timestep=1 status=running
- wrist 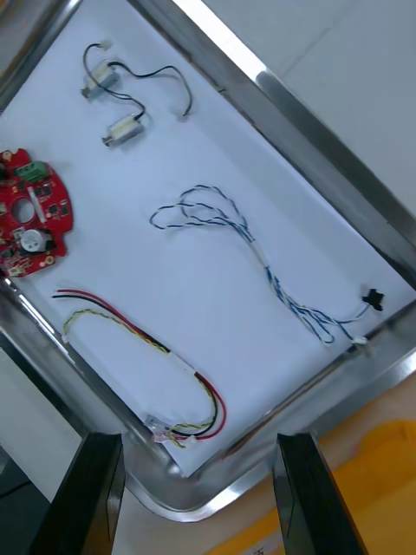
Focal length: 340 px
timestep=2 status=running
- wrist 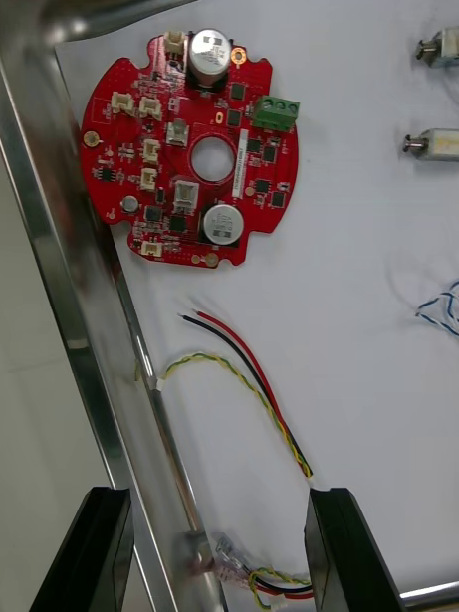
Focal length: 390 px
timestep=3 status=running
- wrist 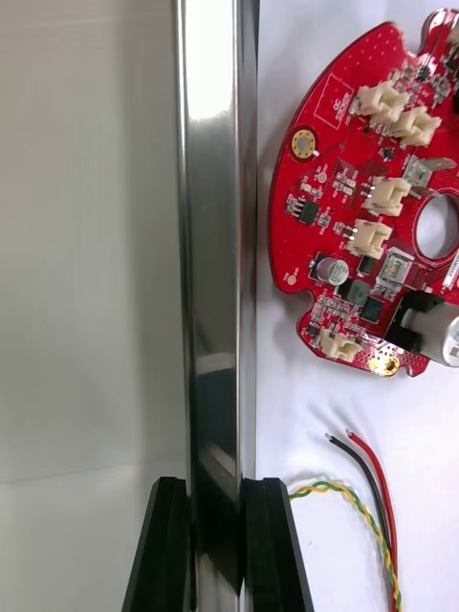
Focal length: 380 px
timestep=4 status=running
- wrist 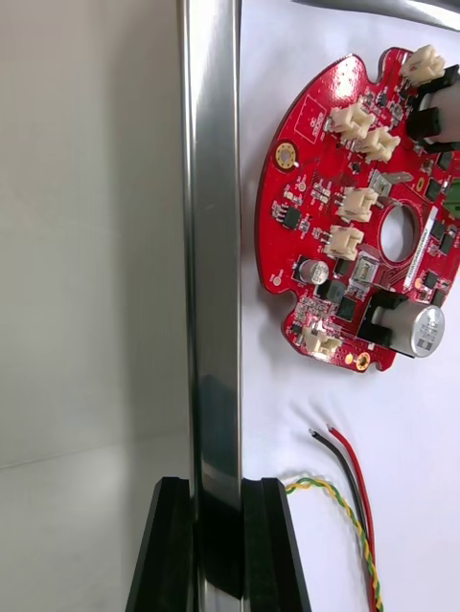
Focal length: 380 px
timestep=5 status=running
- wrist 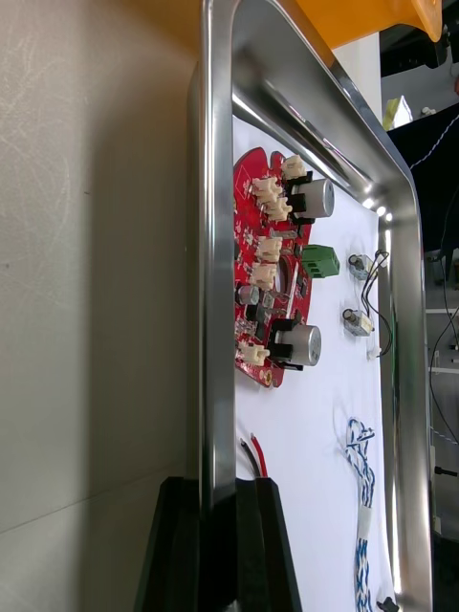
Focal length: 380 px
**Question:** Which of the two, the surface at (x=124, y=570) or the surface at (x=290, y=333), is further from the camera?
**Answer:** the surface at (x=290, y=333)

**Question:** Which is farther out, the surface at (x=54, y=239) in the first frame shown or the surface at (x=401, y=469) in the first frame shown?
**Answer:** the surface at (x=54, y=239) in the first frame shown

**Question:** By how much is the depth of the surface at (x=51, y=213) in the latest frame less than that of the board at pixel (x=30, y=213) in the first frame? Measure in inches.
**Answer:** 6.0 in

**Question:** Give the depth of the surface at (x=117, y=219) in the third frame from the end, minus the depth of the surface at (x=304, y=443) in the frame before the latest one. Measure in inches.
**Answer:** -3.2 in

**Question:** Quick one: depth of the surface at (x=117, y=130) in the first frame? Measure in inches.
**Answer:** 9.3 in

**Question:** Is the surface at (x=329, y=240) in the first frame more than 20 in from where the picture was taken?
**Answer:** no

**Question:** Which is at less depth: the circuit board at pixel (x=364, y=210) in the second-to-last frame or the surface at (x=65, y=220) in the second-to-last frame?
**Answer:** the surface at (x=65, y=220) in the second-to-last frame

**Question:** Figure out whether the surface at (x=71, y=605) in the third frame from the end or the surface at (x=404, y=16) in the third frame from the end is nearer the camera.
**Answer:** the surface at (x=404, y=16) in the third frame from the end

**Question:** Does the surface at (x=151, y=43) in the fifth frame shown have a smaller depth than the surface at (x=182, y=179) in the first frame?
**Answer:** yes

